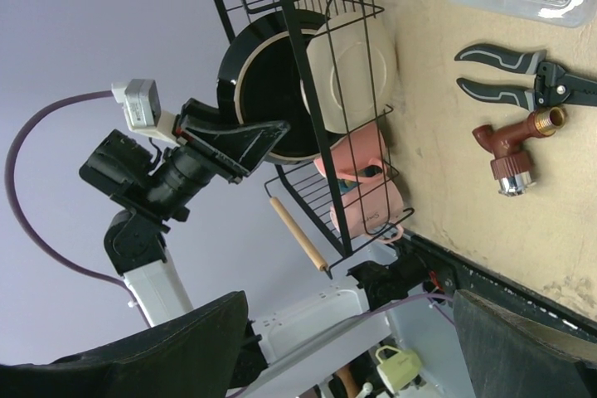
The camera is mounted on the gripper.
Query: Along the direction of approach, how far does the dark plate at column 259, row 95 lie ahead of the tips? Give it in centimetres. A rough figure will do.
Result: 33cm
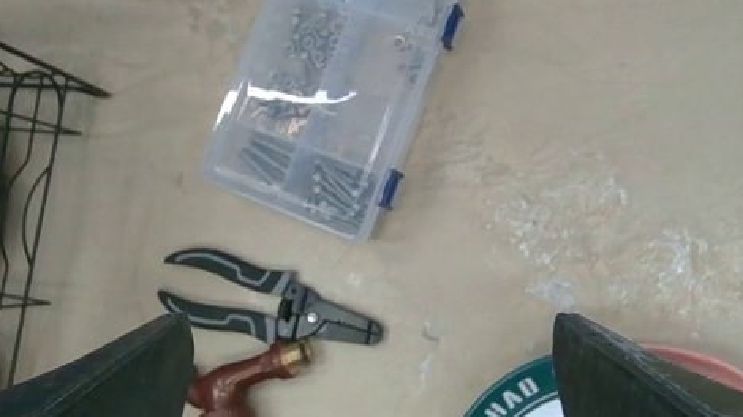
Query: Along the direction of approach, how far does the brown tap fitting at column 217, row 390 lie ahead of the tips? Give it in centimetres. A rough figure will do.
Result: 16cm
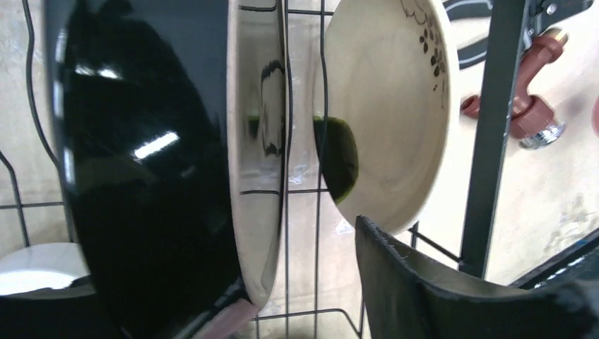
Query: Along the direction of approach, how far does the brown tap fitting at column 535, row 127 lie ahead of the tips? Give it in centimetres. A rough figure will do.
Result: 13cm
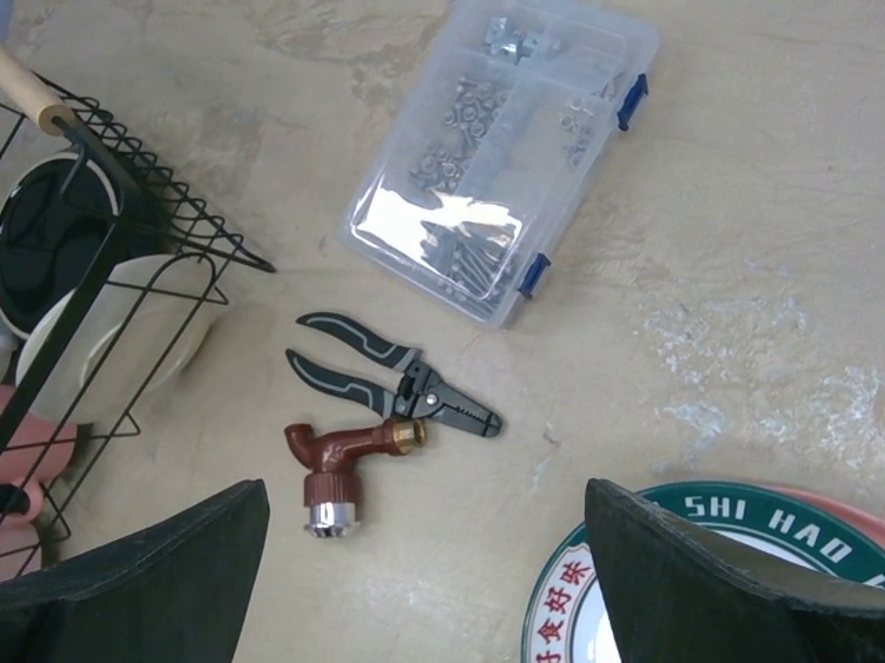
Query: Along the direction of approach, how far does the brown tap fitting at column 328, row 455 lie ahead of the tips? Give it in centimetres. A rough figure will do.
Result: 17cm
